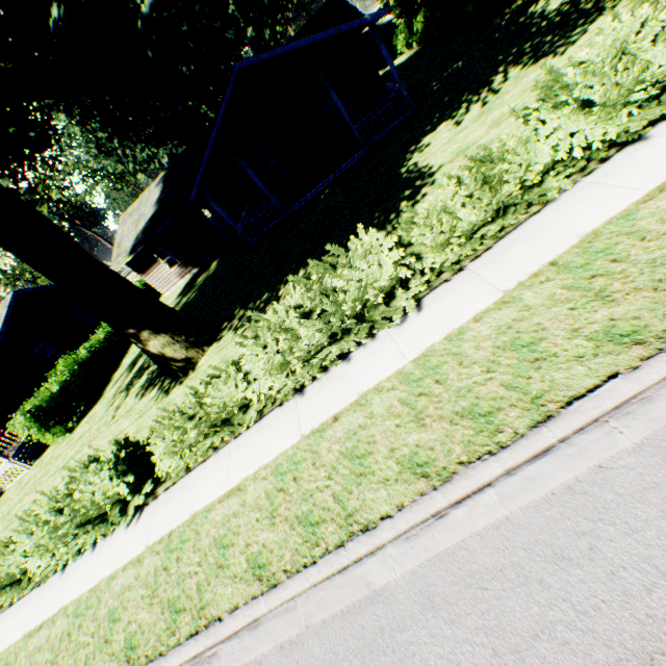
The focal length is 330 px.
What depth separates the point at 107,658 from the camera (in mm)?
5285

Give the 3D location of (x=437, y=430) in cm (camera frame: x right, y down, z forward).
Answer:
(133, 124, 423)

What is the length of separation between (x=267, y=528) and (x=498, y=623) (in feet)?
10.5

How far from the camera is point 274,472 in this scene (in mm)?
5602

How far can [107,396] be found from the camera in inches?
660

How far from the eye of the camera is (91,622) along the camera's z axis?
6102 mm

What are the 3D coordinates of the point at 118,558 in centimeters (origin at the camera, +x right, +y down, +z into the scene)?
(-445, 466, 689)

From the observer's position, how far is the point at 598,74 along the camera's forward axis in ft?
17.0

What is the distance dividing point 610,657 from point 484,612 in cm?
88

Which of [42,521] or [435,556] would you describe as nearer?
[435,556]

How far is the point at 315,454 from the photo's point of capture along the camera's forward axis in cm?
528

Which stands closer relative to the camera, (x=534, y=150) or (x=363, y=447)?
(x=363, y=447)

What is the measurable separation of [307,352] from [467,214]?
3.91 m

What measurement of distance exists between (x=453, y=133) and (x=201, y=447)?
11.5 m

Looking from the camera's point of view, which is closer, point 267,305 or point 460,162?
point 460,162

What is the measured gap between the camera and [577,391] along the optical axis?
352 cm

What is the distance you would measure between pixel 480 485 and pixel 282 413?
3.90 metres

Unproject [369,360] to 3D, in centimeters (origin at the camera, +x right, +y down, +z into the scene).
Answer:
(66, 49, 591)

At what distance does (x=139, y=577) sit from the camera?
6.06 metres

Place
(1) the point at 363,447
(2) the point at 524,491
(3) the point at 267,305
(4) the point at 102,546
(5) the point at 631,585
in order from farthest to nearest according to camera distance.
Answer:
(3) the point at 267,305 → (4) the point at 102,546 → (1) the point at 363,447 → (2) the point at 524,491 → (5) the point at 631,585

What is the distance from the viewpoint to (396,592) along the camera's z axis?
348 cm

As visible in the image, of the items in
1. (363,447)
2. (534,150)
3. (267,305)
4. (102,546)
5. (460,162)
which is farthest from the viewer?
(267,305)

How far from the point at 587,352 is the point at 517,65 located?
11757 mm
